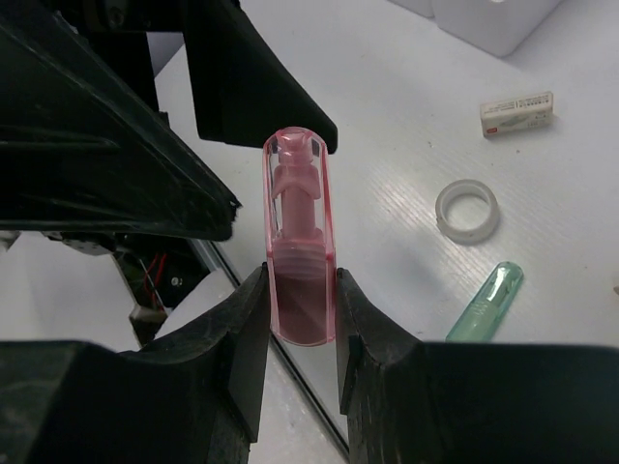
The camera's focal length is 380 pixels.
Depth to pixel (280, 238), please. Round it. 5 in
In this picture, how far from the camera is pixel (298, 167)? Round it. 5 in
Could you tell me how far apart pixel (427, 173) and pixel (280, 238) really are? Round it. 10 in
For this image, is the camera closer to pixel (369, 332) or not, when compared with pixel (155, 109)? Yes or no? Yes
What's the depth to pixel (427, 173)? Round it. 14 in
Guess how far pixel (404, 313) is from the lens. Round it. 13 in
How far is pixel (116, 176) from me, looking through this camera? Round it. 4 in
What is the distance between pixel (404, 313) and pixel (369, 332), measured point to point? Round it. 10 in
